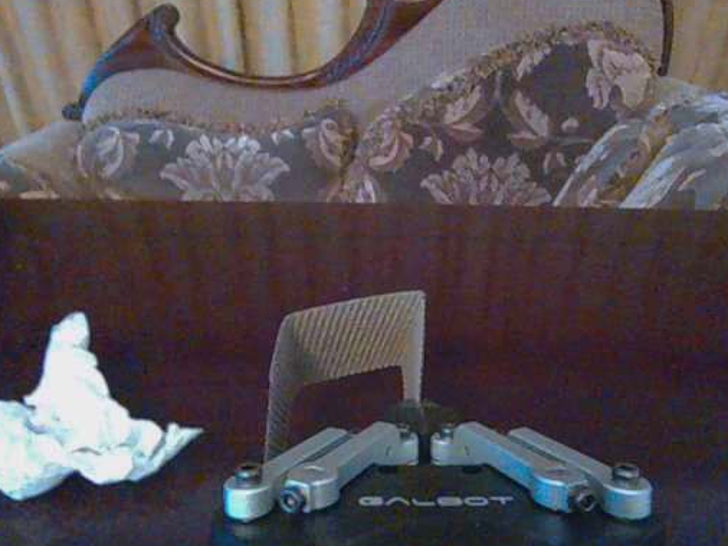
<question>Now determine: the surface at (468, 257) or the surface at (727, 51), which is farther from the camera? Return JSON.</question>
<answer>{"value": "surface at (727, 51)"}</answer>
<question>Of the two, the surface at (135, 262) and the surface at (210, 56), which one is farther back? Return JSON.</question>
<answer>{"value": "surface at (210, 56)"}</answer>
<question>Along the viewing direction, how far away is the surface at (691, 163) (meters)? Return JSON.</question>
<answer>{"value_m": 0.867}</answer>
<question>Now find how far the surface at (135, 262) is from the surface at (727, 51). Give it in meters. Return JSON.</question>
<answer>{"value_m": 2.296}</answer>
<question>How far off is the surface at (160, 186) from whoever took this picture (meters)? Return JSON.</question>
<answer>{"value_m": 1.439}</answer>
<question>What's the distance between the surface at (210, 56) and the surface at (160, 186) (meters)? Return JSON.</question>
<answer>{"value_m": 0.872}</answer>
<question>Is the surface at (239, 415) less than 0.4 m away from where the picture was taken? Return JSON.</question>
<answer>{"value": true}</answer>
